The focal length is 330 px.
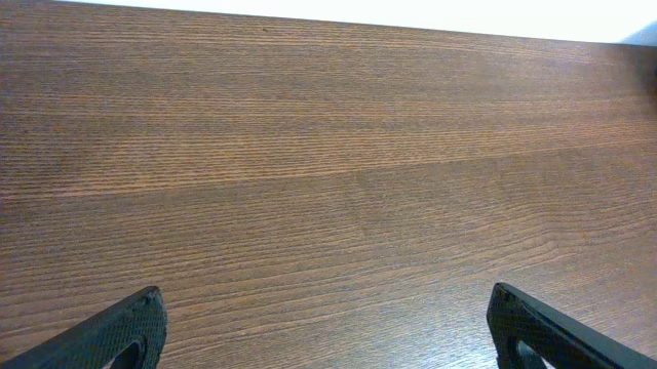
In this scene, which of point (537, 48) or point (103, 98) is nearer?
point (103, 98)

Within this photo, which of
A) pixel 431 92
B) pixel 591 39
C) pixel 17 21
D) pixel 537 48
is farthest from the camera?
pixel 591 39

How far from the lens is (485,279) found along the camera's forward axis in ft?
0.917

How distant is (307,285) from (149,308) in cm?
15.4

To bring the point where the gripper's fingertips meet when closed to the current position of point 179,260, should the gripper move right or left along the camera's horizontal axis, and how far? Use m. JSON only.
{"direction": "left", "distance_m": 0.095}

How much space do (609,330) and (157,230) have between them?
0.395 meters

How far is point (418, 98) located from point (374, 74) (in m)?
0.048

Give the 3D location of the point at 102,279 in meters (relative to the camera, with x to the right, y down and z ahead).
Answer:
(-0.135, 0.056, 0.196)

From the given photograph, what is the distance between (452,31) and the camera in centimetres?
36.1

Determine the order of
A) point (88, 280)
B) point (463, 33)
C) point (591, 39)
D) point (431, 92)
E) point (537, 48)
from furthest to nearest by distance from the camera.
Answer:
point (591, 39), point (537, 48), point (463, 33), point (431, 92), point (88, 280)

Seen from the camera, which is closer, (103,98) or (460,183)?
(103,98)

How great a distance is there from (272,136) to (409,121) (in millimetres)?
127

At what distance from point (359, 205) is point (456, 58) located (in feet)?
0.671

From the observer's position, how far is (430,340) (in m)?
0.248

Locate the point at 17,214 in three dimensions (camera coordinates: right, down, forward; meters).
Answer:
(-0.182, 0.017, 0.193)

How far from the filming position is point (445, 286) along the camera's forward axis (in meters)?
0.266

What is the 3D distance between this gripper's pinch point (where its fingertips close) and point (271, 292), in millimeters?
140

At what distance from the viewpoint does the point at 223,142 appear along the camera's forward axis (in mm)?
244

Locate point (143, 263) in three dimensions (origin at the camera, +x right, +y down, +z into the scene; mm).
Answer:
(-116, 49, 206)

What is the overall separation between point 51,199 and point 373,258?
214 millimetres

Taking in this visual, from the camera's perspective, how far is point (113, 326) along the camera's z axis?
0.238 feet

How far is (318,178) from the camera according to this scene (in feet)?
0.853

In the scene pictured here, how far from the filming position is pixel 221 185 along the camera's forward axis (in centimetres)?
23.5

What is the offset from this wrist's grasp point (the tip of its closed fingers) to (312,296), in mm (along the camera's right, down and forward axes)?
(-11, 44, 136)

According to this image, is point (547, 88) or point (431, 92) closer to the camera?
point (431, 92)

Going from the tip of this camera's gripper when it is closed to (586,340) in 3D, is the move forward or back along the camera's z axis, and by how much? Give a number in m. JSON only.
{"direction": "back", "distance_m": 0.033}

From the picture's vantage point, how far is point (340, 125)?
28.1cm
